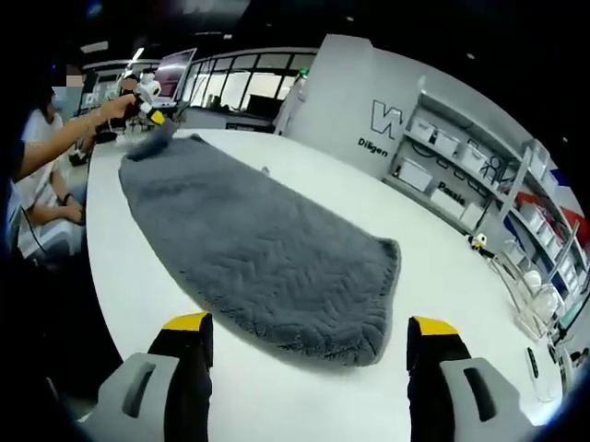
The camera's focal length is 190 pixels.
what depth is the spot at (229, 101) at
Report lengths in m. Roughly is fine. about 4.02 meters
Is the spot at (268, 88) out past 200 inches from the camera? no
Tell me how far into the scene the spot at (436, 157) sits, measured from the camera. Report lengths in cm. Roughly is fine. about 207 centimeters
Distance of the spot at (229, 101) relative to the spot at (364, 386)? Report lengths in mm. about 5630 millimeters
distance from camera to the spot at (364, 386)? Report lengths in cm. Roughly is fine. about 13 centimeters
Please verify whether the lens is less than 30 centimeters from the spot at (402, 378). yes
